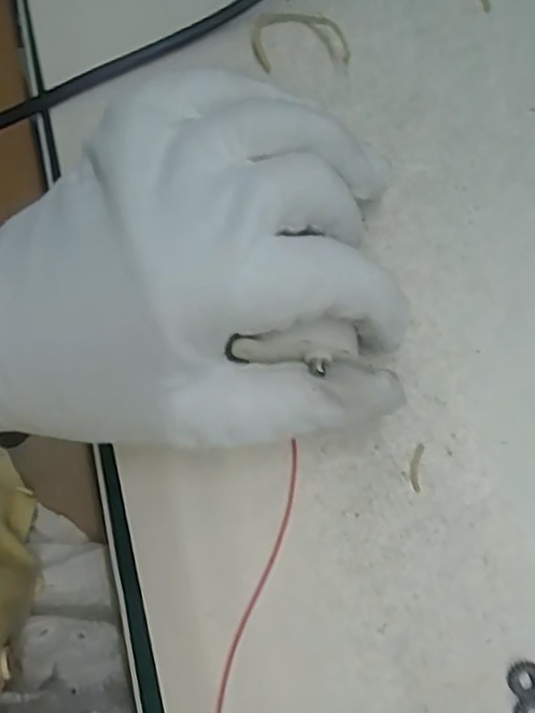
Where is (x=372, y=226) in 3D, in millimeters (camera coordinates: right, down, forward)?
(37, -45, 217)

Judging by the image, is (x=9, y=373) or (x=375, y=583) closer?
(x=9, y=373)

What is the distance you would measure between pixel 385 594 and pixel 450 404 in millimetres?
63

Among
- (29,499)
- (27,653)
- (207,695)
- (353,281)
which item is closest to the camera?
(353,281)

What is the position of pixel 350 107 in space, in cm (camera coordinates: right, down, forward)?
(3.0, -9.1, 22.5)

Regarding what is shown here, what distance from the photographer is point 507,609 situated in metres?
0.197

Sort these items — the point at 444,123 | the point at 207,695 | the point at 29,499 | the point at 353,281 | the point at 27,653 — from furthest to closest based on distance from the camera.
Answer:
the point at 29,499 → the point at 27,653 → the point at 444,123 → the point at 207,695 → the point at 353,281

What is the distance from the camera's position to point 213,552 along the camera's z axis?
199 mm

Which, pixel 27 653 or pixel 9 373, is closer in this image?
pixel 9 373

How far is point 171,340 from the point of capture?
162 mm

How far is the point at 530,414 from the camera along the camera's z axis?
204 millimetres

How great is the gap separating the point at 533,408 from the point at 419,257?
0.204 feet

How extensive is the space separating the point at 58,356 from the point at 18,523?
0.735ft

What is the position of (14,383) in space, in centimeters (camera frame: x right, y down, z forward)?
(-6.9, 0.7, 17.3)

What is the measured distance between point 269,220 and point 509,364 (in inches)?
3.76

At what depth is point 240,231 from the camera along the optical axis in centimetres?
16.4

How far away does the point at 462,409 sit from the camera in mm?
206

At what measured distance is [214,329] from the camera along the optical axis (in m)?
0.165

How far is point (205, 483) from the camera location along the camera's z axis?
0.201 meters

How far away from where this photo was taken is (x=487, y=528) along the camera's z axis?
20.1 cm

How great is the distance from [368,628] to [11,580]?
0.643 feet

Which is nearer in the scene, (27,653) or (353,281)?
(353,281)

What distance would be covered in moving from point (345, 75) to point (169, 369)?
5.19 inches
